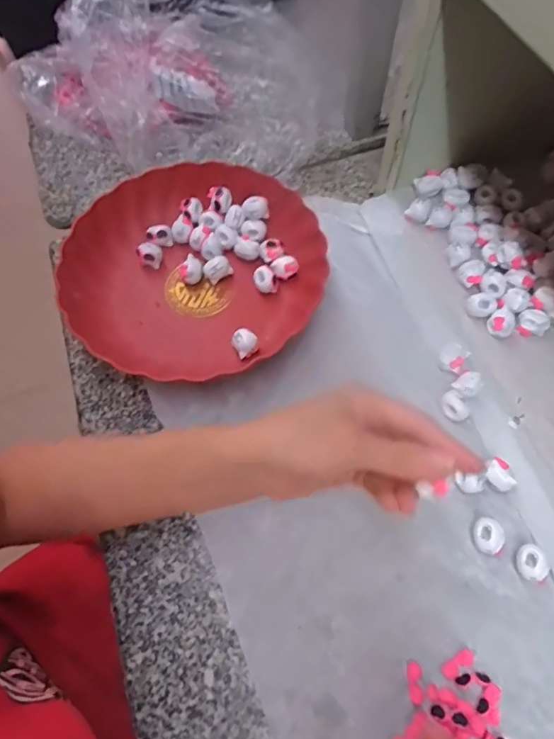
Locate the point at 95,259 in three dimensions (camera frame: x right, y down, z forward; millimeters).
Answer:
(-182, -110, 480)

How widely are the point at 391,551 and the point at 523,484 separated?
121 mm

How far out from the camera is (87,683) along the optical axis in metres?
0.362

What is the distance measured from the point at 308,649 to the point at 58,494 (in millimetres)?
206

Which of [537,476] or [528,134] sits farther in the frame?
[528,134]

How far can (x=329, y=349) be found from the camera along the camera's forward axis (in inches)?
18.11

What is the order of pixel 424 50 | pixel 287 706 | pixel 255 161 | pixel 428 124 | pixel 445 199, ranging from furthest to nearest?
pixel 255 161
pixel 445 199
pixel 428 124
pixel 424 50
pixel 287 706

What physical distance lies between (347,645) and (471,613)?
93mm

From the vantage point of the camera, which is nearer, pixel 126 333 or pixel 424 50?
pixel 424 50

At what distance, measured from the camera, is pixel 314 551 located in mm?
372

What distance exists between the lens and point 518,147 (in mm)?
540

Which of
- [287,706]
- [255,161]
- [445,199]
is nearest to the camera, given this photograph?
[287,706]

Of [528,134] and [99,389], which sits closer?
[99,389]

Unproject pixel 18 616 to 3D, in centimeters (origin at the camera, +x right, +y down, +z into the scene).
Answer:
(-20.7, 19.7, 38.0)

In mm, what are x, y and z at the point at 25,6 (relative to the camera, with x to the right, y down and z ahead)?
(-305, -438, 578)

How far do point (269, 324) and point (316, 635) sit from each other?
264mm

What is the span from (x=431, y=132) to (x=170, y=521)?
42.2 centimetres

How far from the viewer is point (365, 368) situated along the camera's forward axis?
17.97 inches

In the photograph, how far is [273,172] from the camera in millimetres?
556

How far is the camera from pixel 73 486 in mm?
314

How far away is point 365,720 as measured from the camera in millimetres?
327

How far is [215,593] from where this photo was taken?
0.363 meters

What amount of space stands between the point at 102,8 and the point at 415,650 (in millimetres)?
631
